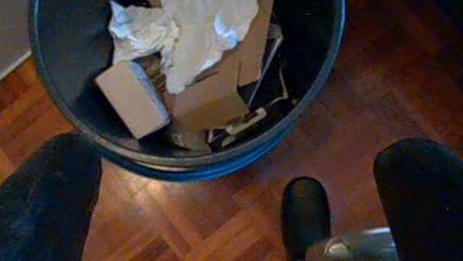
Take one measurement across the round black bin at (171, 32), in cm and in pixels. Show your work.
True span ≈ 24.3 cm
Edges: (29, 32), (342, 32)
Span in the image = 342 - 29 = 313 px
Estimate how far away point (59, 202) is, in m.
0.073
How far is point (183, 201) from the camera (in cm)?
60.9
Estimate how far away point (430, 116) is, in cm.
58.7
